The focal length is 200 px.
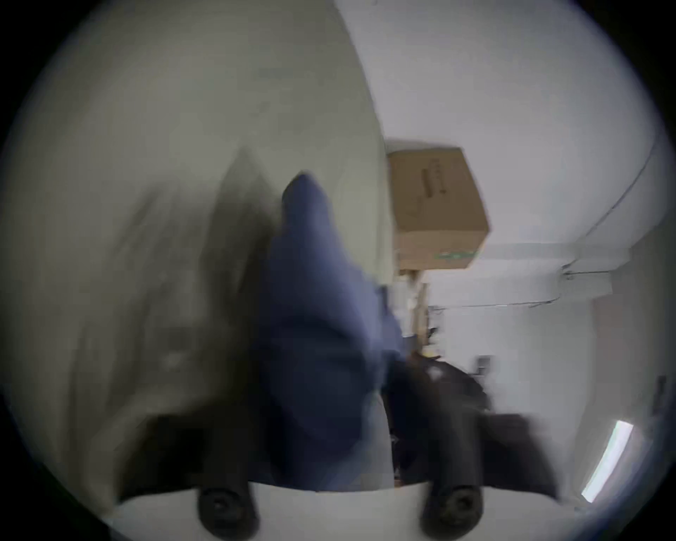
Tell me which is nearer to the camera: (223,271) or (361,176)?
(223,271)

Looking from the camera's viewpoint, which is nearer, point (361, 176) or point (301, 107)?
point (301, 107)

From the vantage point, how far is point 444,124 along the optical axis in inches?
31.75

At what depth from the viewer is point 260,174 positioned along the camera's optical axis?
0.334 feet

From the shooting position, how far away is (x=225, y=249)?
82 millimetres

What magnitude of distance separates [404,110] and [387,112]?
0.093 metres

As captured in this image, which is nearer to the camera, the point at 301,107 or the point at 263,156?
the point at 263,156

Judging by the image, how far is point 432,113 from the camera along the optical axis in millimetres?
759

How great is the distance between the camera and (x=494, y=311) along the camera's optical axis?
8.867 feet

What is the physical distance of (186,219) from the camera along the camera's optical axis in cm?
6.1

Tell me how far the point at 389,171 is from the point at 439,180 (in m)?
0.283

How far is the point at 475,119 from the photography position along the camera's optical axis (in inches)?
27.77

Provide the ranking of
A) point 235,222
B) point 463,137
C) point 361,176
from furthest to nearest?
point 463,137
point 361,176
point 235,222

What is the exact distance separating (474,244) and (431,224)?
0.290 m

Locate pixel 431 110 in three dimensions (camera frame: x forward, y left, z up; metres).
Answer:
(0.747, -0.484, 0.835)

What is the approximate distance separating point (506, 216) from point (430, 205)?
3.798ft

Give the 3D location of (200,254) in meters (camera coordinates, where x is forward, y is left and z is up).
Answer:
(0.069, 0.056, 0.007)

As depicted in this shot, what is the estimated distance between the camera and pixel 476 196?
835 mm

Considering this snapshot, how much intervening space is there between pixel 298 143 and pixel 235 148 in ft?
0.247

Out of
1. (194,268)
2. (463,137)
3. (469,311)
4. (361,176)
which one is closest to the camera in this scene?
(194,268)

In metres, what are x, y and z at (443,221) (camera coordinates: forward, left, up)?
(0.840, -0.495, 0.237)

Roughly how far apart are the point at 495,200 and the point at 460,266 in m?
0.708

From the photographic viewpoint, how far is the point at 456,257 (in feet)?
3.456
